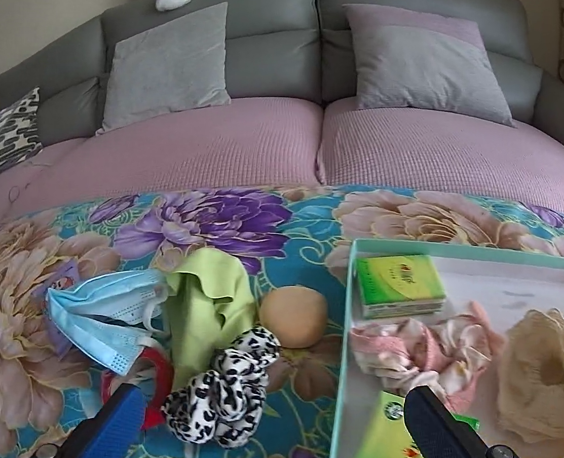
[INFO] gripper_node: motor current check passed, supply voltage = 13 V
1. Distance from camera to the tan ball at (293, 317): does it exceed 10 centimetres? Reply YES or NO.
YES
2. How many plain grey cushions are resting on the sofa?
There are two plain grey cushions on the sofa.
3. In terms of distance from the camera, by what margin does pixel (370, 200) exceed the rumpled green cloth at (205, 312)? Reply in plain English.
It's 15.3 centimetres farther away.
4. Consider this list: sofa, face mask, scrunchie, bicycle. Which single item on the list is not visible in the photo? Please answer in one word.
Bicycle
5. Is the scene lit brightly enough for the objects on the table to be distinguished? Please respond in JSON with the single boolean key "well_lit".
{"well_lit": true}
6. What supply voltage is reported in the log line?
13 V
7. Quick sanity check: the pink scrunchie at (418, 353) more than 13 centimetres out from the camera? Reply YES or NO.
YES
8. What's the camera depth reading for the black-and-white leopard scrunchie at (223, 396)? Reply in plain English.
13.6 centimetres or so.
